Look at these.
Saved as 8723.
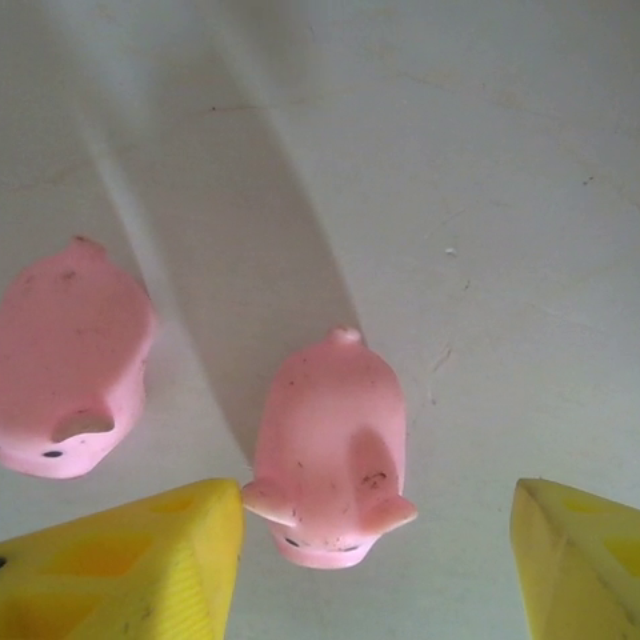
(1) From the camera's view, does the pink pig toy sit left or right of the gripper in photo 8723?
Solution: left
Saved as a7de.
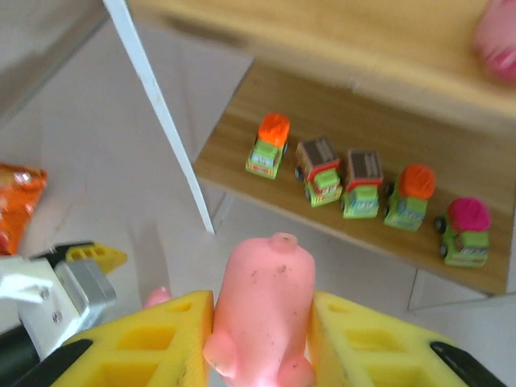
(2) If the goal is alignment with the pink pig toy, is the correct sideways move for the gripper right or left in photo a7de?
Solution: right
